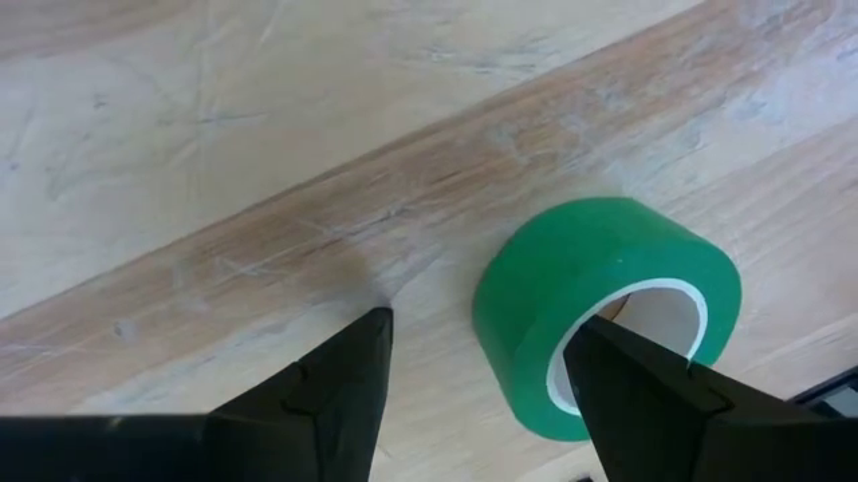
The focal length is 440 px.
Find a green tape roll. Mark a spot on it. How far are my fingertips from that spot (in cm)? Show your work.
Where the fingertips would meet: pixel (472, 320), depth ≈ 11.0 cm
Green tape roll: pixel (599, 252), depth ≈ 8.7 cm
Forward = object depth - fingertip depth = 8.7 - 11.0 = -2.3 cm
Right of the fingertips ≈ 2.4 cm
Down from the fingertips ≈ -1.8 cm
Distance = sqrt(forward^2 + right^2 + down^2) = sqrt((-2.3)^2 + 2.4^2 + (-1.8)^2) = 3.8 cm
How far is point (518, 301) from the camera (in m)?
0.093
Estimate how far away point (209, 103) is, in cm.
7.1
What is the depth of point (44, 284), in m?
0.079
